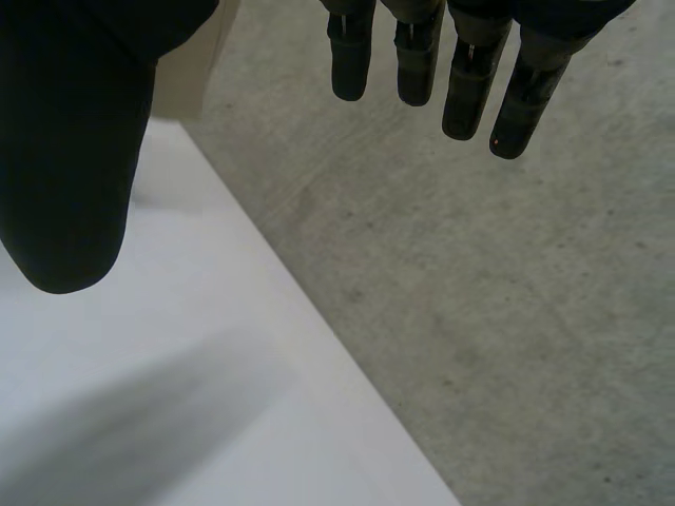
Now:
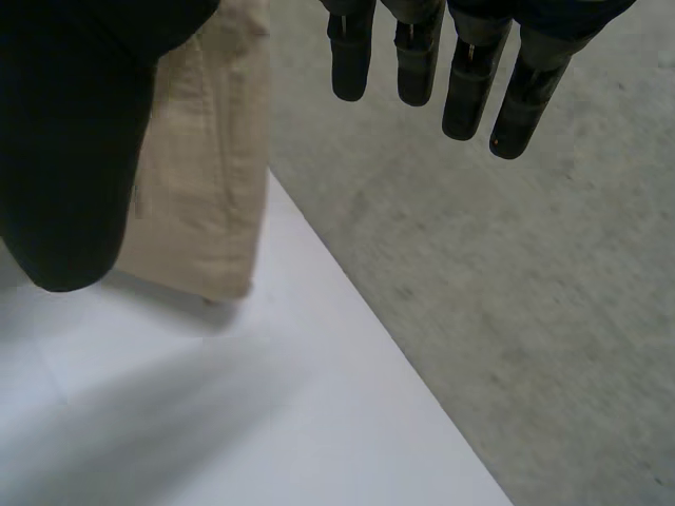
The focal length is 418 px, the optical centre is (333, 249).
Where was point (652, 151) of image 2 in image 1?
[598, 147]
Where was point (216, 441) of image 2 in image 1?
[123, 475]
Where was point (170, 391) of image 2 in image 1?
[64, 418]
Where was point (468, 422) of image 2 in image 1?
[421, 429]
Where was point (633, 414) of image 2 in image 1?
[583, 414]
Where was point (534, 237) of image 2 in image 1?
[485, 235]
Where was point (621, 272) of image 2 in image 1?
[571, 270]
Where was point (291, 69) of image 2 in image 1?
[233, 56]
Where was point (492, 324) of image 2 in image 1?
[443, 325]
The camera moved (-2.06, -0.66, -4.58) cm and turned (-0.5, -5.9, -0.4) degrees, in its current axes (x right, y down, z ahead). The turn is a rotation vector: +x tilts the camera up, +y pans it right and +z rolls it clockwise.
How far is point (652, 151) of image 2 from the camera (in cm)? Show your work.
In image 1: (598, 147)
Lens distortion: small
With the camera's turn undone = (598, 147) rotated by (0.5, 5.9, 0.4) degrees = (664, 137)
Disparity in y = 137 − 151 = -14 px
Pixels from centre = 137 − 249 = -112 px
Depth = (focal length × move down − pixels from centre × move ahead) ÷ disparity = (418 × (-0.66) − (-112) × (-4.58)) ÷ (-14) = (-275.88 − 512.96) ÷ (-14) = -788.84 ÷ (-14) = 56.3 cm
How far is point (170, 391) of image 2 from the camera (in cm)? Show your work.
In image 1: (64, 418)
Lens distortion: small
With the camera's turn undone = (64, 418) rotated by (0.5, 5.9, 0.4) degrees = (121, 403)
Disparity in x = 121 − 170 = -49 px
Pixels from centre = 121 − 333 = -212 px
Depth = (focal length × move right − pixels from centre × move ahead) ÷ disparity = (418 × (-2.06) − (-212) × (-4.58)) ÷ (-49) = (-861.08 − 970.96) ÷ (-49) = -1832.04 ÷ (-49) = 37.4 cm
